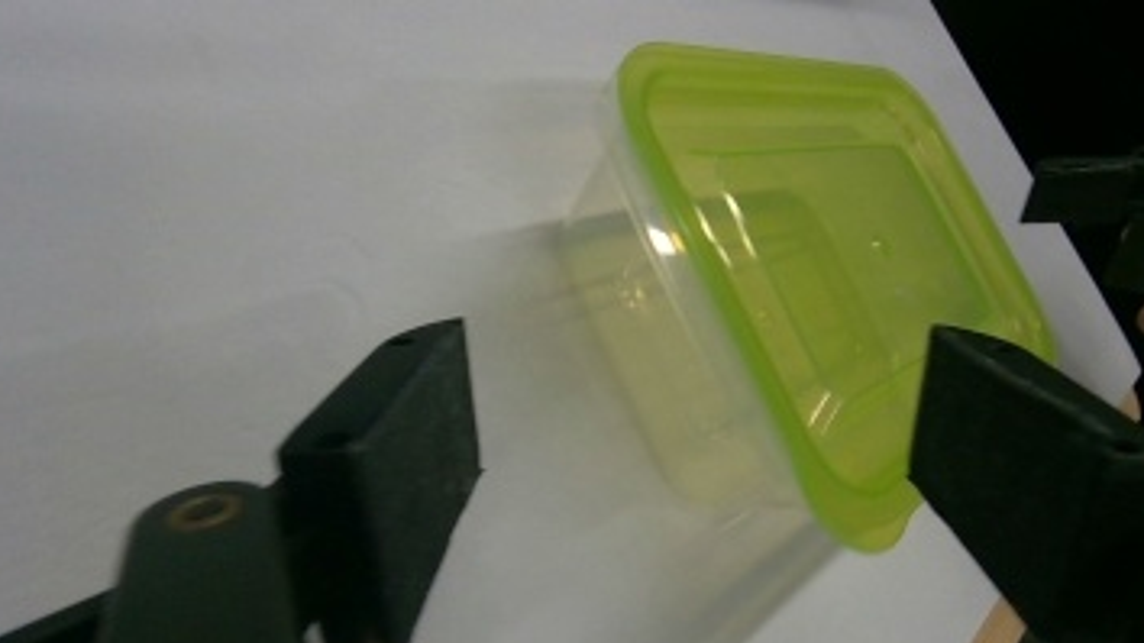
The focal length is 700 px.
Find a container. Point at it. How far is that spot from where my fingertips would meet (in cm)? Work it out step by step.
Where the fingertips would meet: at (680, 357), depth: about 10.8 cm
Container: at (767, 369), depth: about 13.1 cm
Forward = object depth - fingertip depth = 13.1 - 10.8 = 2.3 cm
Right of the fingertips: about 1.7 cm
Down from the fingertips: about 0.1 cm
Straight-line distance = sqrt(forward^2 + right^2 + down^2) = sqrt(2.3^2 + 1.7^2 + 0.1^2) = 2.9 cm
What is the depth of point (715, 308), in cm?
13.0
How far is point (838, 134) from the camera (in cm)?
19.9
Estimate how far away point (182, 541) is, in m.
0.06
